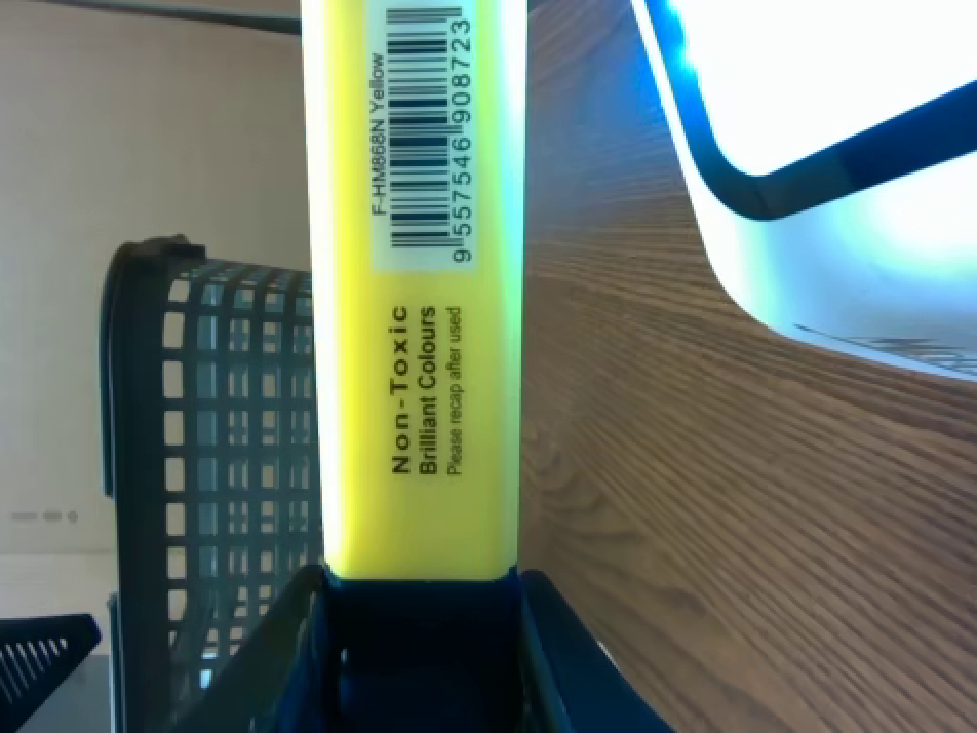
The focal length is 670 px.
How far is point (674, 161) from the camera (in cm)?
25.4
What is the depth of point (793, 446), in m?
0.18
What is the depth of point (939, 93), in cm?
6.3
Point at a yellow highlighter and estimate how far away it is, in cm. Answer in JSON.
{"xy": [413, 58], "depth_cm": 7.4}
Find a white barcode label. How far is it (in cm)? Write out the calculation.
Location: (419, 210)
Edges: (370, 132), (473, 132)
Size in the image = 473 − 370 = 103 px
Actual size ≈ 1.2 cm
Depth = focal length × actual size ÷ size in the image = 670 × 1.2 ÷ 103 = 7.8 cm
